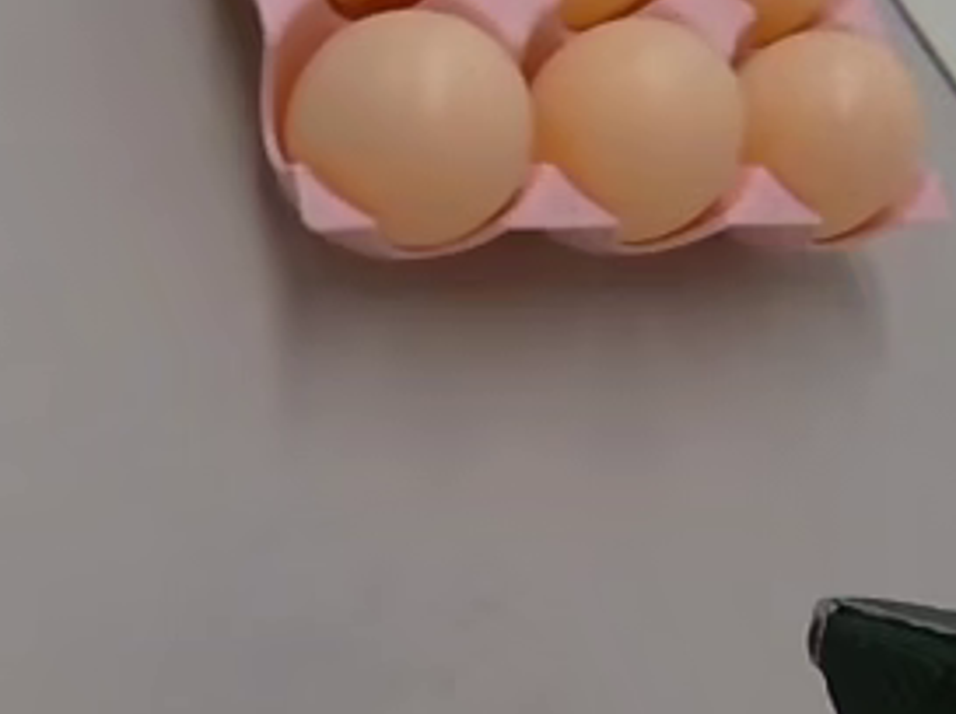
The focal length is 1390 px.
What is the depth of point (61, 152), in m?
0.244
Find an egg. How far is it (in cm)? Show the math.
Location: (411, 110)
Endpoints: (326, 42), (513, 200)
Span in pixels = sqrt((513 - 326)^2 + (200 - 42)^2) = 245 px
Physical span: about 4.0 cm
Distance from the camera = focal length * physical span / span in pixels = 1390 * 4.0 / 245 = 22.7 cm
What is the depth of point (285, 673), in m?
0.207
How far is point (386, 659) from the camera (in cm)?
21.3
